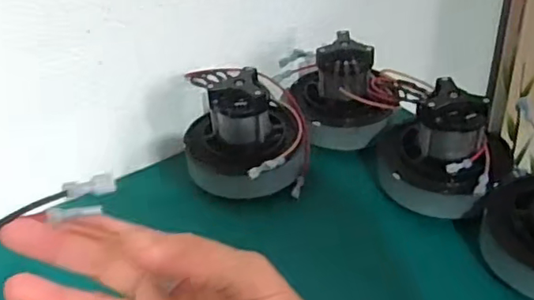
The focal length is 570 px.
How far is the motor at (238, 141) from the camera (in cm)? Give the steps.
Opposite edges: (246, 67), (246, 199)
Actual span ≈ 14.3 cm
Span in the image = 199 - 67 = 132 px
Depth = focal length · actual span / span in the image = 570 · 14.3 / 132 = 61.8 cm
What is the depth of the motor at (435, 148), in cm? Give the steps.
Opposite edges: (487, 98), (390, 197)
Actual span ≈ 13.6 cm
Span in the image = √((487 - 390)² + (197 - 98)²) = 139 px
Depth = focal length · actual span / span in the image = 570 · 13.6 / 139 = 55.8 cm
